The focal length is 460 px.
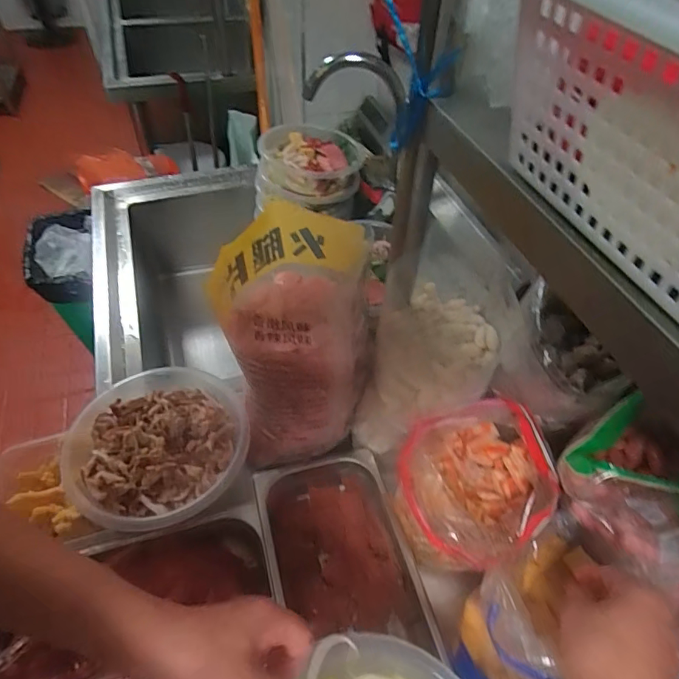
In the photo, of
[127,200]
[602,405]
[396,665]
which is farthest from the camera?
[127,200]

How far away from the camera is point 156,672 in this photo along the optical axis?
32.7 cm

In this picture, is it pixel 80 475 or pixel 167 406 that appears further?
pixel 167 406

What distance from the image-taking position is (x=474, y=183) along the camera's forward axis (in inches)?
27.78

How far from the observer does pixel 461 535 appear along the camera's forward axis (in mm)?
480

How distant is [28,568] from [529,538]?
452mm

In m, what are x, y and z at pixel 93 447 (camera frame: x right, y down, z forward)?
(-0.321, 0.140, 0.602)

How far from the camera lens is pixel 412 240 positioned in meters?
0.53

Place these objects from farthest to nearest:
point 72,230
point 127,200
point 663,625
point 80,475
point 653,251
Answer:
point 72,230 → point 127,200 → point 80,475 → point 663,625 → point 653,251

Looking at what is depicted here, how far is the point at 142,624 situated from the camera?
0.33 m

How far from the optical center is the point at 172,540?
614mm

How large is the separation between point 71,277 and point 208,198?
0.44m

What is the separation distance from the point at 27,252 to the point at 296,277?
1.00 meters

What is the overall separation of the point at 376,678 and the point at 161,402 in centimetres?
43.0

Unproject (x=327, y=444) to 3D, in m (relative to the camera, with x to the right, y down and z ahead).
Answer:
(-0.017, 0.151, 0.663)

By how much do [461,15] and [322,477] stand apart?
0.56 m

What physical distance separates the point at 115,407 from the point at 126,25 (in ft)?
5.32

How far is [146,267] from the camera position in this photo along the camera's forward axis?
120.5 cm

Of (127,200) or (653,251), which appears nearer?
(653,251)

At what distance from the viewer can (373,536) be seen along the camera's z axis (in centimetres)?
61.6

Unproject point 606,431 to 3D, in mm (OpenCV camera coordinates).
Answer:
(273, 94, 473)

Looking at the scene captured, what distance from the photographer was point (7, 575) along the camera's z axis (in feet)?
1.05

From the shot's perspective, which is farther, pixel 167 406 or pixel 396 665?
pixel 167 406
